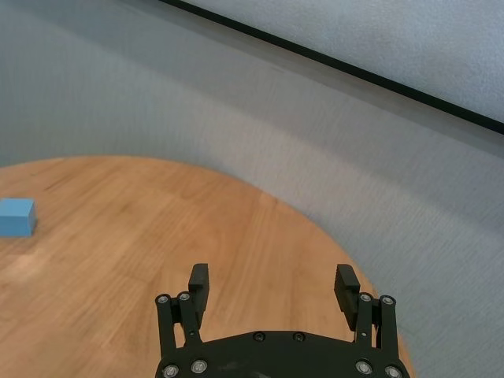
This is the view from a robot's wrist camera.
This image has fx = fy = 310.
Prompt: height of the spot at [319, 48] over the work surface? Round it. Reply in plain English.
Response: It's 25 cm up.

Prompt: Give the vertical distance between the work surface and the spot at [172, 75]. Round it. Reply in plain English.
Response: It's 13 cm up.

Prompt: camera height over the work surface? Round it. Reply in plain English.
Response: It's 29 cm up.

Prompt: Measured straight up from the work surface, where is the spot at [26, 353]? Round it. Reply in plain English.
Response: It's 0 cm up.

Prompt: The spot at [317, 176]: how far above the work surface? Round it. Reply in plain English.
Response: It's 7 cm up.

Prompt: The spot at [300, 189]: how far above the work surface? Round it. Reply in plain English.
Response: Its height is 4 cm.

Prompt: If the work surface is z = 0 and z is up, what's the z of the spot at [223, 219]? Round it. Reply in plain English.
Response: Its height is 0 cm.

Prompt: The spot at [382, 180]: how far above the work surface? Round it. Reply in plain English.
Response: Its height is 11 cm.

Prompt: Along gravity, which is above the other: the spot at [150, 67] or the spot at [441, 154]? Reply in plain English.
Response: The spot at [441, 154] is higher.

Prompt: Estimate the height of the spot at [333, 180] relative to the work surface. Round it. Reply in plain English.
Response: It's 8 cm up.

